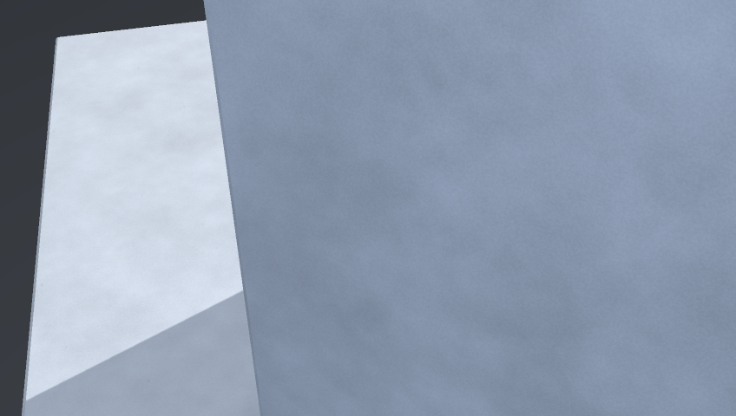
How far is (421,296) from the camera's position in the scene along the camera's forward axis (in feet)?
1.281

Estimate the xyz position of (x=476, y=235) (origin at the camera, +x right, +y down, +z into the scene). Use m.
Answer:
(0.036, 0.009, 0.360)

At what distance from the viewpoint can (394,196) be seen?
0.369m

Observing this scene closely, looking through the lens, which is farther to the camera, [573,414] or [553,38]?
[573,414]

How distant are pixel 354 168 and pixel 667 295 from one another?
0.111 meters

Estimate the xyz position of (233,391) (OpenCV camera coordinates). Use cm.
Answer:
(-6.8, 9.3, 55.4)

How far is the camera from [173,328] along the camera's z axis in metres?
0.592

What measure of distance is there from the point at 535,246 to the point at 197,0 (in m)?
2.471

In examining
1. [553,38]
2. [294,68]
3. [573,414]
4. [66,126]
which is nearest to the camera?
[553,38]

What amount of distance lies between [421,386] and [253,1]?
161mm

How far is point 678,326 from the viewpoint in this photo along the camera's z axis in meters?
0.339

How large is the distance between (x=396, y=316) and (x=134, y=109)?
42.0 centimetres

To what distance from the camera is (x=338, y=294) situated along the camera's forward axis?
1.356ft

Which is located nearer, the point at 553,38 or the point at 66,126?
the point at 553,38

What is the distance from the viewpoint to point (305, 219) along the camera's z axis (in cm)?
39.9

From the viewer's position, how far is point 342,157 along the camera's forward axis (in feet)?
1.218

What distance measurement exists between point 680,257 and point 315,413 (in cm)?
19.6

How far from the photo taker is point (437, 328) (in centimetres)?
39.6

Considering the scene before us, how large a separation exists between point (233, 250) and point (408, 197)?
29.3cm

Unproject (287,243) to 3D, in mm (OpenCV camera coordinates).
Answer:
(-30, 14, 412)

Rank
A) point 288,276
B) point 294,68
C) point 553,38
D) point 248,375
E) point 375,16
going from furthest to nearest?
point 248,375 → point 288,276 → point 294,68 → point 375,16 → point 553,38

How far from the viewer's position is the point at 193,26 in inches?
34.04
